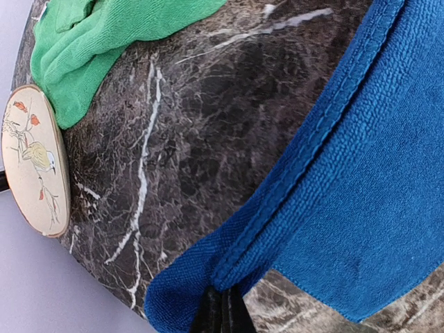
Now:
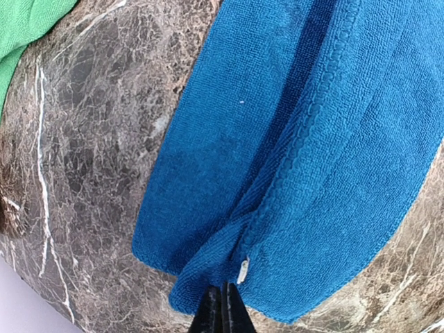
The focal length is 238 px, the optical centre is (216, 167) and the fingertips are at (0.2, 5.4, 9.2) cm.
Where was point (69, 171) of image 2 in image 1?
[183, 175]
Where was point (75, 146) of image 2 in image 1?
[197, 153]
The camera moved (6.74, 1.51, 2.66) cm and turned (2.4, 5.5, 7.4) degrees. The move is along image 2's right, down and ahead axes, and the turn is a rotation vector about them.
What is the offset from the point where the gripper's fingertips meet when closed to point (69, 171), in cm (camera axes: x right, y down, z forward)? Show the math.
Match in image 1: (183, 175)
Lens distortion: too large to triangulate
Depth ≈ 15.2 cm
Right of the camera ≈ -10.8 cm
Down from the camera ≈ 0.3 cm
From the fingertips = (right, down, depth) − fingertips = (-10.8, 0.3, 15.2) − (0.2, 5.4, 9.2) = (-11.0, -5.1, 6.0) cm
Between the fingers? no
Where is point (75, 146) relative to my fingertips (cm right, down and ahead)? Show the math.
Match in image 1: (197, 153)
Lens distortion: too large to triangulate
Depth ≈ 14.6 cm
Right of the camera ≈ -9.8 cm
Down from the camera ≈ -1.5 cm
From the fingertips = (right, down, depth) − fingertips = (-9.8, -1.5, 14.6) − (0.2, 5.4, 9.2) = (-10.0, -6.9, 5.4) cm
Between the fingers? no
